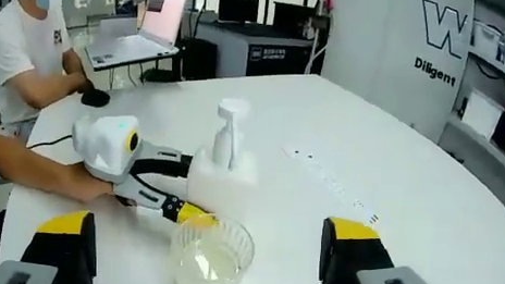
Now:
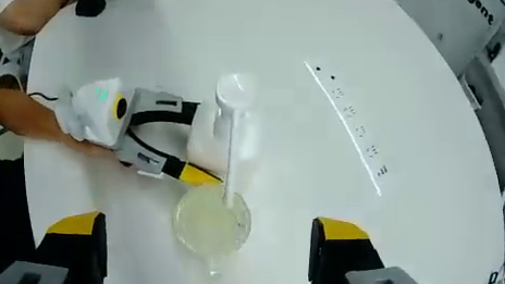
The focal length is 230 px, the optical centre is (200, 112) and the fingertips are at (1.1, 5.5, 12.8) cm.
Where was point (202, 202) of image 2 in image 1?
[200, 234]
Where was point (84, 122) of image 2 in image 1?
[98, 147]
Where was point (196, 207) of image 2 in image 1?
[193, 240]
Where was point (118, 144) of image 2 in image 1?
[122, 177]
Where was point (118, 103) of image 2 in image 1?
[132, 136]
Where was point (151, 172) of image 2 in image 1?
[151, 207]
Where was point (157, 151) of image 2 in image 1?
[157, 190]
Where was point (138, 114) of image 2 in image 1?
[141, 161]
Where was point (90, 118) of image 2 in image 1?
[107, 140]
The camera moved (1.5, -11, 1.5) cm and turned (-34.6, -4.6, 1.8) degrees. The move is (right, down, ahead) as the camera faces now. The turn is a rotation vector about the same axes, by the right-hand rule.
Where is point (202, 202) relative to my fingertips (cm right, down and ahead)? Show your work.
In image 1: (200, 234)
Lens distortion: noticeable, but triangulation still works here
With the camera's turn undone = (200, 234) rotated by (34.6, 4.6, -1.8) degrees = (219, 85)
Parallax in y = 85 − 202 = -117 px
Pixels from centre = 85 − 112 = -27 px
Depth = (focal length × move down − pixels from centre × move ahead) / parallax = (230 × (-11) − (-27) × 1.5) / (-117) = (-2530 − (-40.5)) / (-117) = -2489.5 / (-117) = 21.3 cm
Right of the camera ≈ 0.2 cm
Down from the camera ≈ 8.8 cm
Offset = (right, down, depth) − fingertips = (0.2, 8.8, 21.3) − (1.1, 5.5, 12.8) = (-0.9, 3.3, 8.5) cm
Is that point where the fingertips would close? no
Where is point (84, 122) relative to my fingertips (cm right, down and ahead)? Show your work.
In image 1: (98, 147)
Lens distortion: noticeable, but triangulation still works here
With the camera's turn undone = (98, 147) rotated by (34.6, 4.6, -1.8) degrees = (110, 5)
Parallax in y = 5 − 122 = -117 px
Pixels from centre = 5 − 112 = -107 px
Depth = (focal length × move down − pixels from centre × move ahead) / parallax = (230 × (-11) − (-107) × 1.5) / (-117) = (-2530 − (-160.5)) / (-117) = -2369.5 / (-117) = 20.3 cm
Right of the camera ≈ -11.3 cm
Down from the camera ≈ 0.9 cm
Offset = (right, down, depth) − fingertips = (-11.3, 0.9, 20.3) − (1.1, 5.5, 12.8) = (-12.4, -4.6, 7.5) cm
Is that point where the fingertips would close? no
